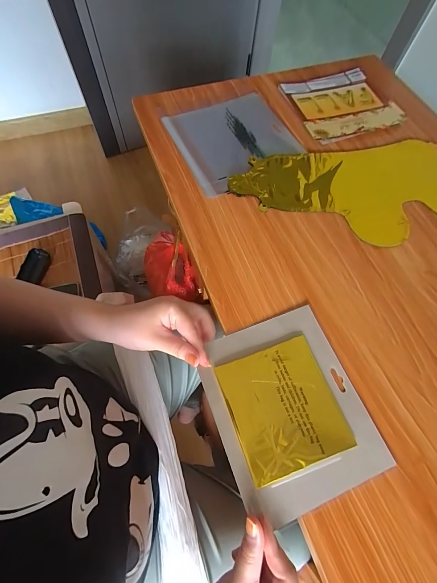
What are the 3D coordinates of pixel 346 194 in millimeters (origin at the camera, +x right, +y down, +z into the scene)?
(200, -151, 430)

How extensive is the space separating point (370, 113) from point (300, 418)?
1.812ft

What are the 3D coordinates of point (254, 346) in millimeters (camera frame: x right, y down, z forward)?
(44, 66, 336)

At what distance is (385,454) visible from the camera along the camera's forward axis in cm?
29.4

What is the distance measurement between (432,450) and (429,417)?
1.30 inches

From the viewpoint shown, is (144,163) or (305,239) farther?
(144,163)

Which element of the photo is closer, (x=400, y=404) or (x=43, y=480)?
(x=43, y=480)

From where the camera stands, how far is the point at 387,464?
29.0 cm

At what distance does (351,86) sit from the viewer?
1.777 feet

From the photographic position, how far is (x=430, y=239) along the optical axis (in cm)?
41.2

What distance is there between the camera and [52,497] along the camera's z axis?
0.682 ft

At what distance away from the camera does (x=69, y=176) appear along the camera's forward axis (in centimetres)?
163.4

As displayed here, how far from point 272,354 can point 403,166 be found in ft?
1.299

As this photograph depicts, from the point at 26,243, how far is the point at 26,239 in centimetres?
1.6

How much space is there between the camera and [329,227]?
41.4cm

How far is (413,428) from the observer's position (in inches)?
12.23

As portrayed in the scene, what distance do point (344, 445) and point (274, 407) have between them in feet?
0.269

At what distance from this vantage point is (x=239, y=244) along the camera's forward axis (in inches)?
15.98

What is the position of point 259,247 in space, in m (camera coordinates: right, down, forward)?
(0.060, -0.064, 0.404)

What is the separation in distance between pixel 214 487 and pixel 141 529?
0.204 metres

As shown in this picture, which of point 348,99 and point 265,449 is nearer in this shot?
point 265,449

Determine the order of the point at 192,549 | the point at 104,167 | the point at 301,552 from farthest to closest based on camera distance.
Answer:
the point at 104,167 → the point at 301,552 → the point at 192,549

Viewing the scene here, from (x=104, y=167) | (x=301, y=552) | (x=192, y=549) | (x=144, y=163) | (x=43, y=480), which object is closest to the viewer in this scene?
(x=43, y=480)
